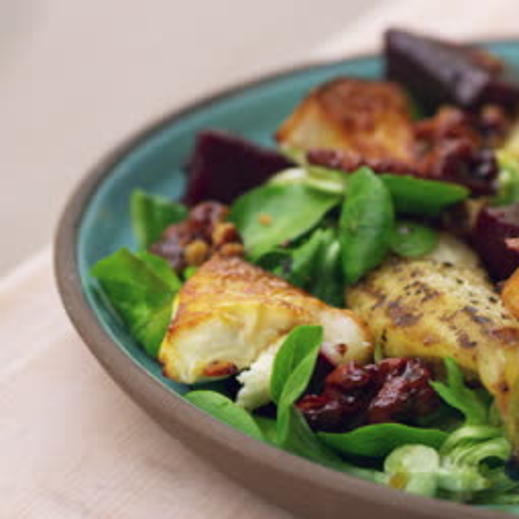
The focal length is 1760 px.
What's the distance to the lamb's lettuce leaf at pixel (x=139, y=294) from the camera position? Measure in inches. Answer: 16.1 inches
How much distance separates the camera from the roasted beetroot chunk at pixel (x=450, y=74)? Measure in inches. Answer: 19.4 inches
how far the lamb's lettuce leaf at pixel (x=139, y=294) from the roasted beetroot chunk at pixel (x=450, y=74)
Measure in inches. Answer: 5.3 inches
